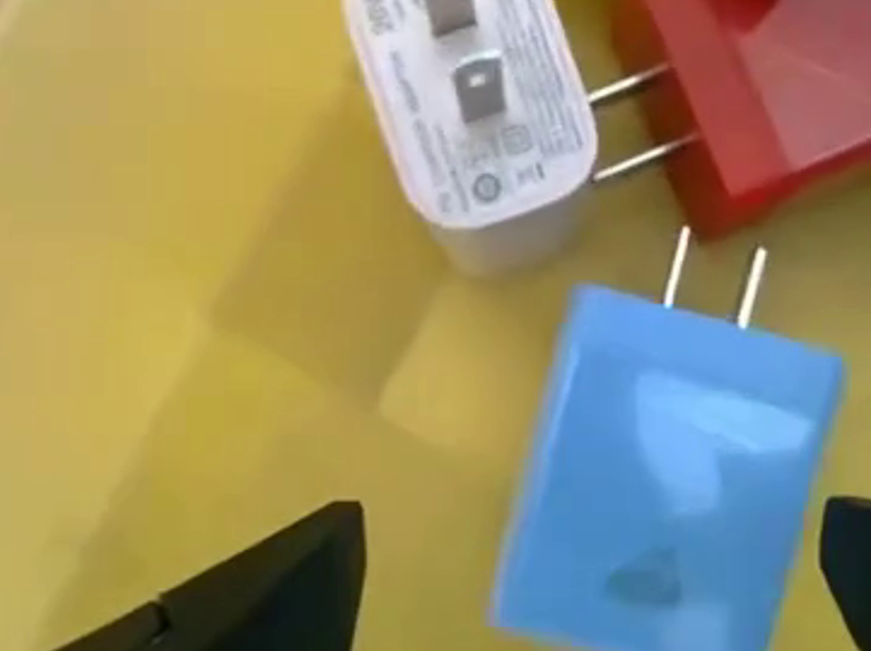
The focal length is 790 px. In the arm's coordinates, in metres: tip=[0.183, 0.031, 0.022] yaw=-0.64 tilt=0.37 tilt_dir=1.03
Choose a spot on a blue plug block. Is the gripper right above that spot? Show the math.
Blue plug block: pixel (667, 493)
Going straight down, the gripper lands at: (601, 523)
Offset right in the image ≈ 0.010 m
Offset up in the image ≈ 0.005 m
Image right, in the arm's axes = (cos(yaw), sin(yaw)) = (cos(-0.64), sin(-0.64)) = (0.802, -0.597)
Image up, in the arm's axes = (-sin(yaw), cos(yaw)) = (0.597, 0.802)
Move = offset right × image right + offset up × image up = 0.010 × (0.802, -0.597) + 0.005 × (0.597, 0.802) = (0.011, -0.002) m
New position = tip + move = (0.183, 0.031) + (0.011, -0.002) = (0.194, 0.029) m
Length of the move = √(0.011² + (-0.002)²) = 0.011 m
Lined up (within 0.02 m)? 0.011 < 0.02, so yes
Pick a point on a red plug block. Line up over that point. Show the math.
Red plug block: pixel (838, 73)
Going straight down, the gripper lands at: (601, 523)
Offset right in the image ≈ 0.037 m
Offset up in the image ≈ 0.070 m
Image right, in the arm's axes = (cos(yaw), sin(yaw)) = (cos(-0.64), sin(-0.64)) = (0.802, -0.597)
Image up, in the arm's axes = (-sin(yaw), cos(yaw)) = (0.597, 0.802)
Move = offset right × image right + offset up × image up = 0.037 × (0.802, -0.597) + 0.070 × (0.597, 0.802) = (0.071, 0.034) m
New position = tip + move = (0.183, 0.031) + (0.071, 0.034) = (0.254, 0.065) m
Length of the move = √(0.071² + 0.034²) = 0.079 m
Lined up already (within 0.02 m)? 0.079 ≥ 0.02, so no
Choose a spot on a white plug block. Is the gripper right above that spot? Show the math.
White plug block: pixel (464, 112)
Going straight down, the gripper lands at: (601, 523)
Offset right in the image ≈ -0.019 m
Offset up in the image ≈ 0.057 m
Image right, in the arm's axes = (cos(yaw), sin(yaw)) = (cos(-0.64), sin(-0.64)) = (0.802, -0.597)
Image up, in the arm's axes = (-sin(yaw), cos(yaw)) = (0.597, 0.802)
Move = offset right × image right + offset up × image up = -0.019 × (0.802, -0.597) + 0.057 × (0.597, 0.802) = (0.019, 0.057) m
New position = tip + move = (0.183, 0.031) + (0.019, 0.057) = (0.202, 0.088) m
Length of the move = √(0.019² + 0.057²) = 0.060 m
Lined up (within 0.02 m)? 0.060 ≥ 0.02, so no
